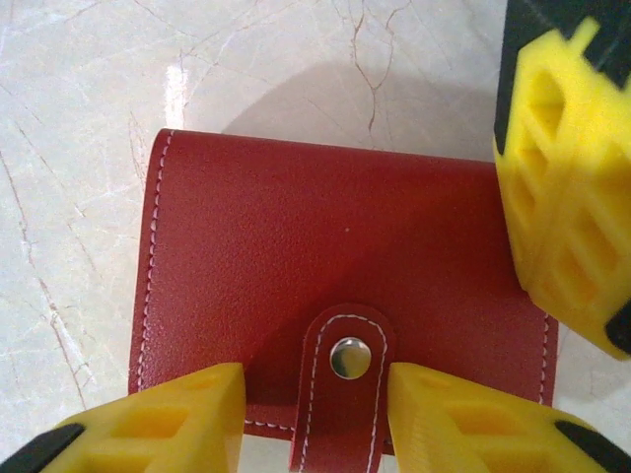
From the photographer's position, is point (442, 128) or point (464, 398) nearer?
point (464, 398)

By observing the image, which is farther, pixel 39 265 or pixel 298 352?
pixel 39 265

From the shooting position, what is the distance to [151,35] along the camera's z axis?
115mm

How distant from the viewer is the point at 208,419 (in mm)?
66

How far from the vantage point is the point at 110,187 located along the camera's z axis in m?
0.114

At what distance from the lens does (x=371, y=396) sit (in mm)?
89

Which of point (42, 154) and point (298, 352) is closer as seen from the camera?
point (298, 352)

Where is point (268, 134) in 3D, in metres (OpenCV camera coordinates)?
(-0.012, -0.030, 0.112)

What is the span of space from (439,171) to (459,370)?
1.86 inches

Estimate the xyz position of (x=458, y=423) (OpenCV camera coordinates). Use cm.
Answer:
(2.7, 3.4, 7.0)

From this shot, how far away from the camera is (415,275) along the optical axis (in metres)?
0.091

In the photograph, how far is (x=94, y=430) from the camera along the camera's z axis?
63mm

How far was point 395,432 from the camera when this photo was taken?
87 mm

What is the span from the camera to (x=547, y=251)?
2.78 inches

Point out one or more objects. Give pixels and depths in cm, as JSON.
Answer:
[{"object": "red card holder", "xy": [325, 246], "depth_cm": 9.2}]

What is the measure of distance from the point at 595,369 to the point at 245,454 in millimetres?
101

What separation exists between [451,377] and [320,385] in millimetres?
29
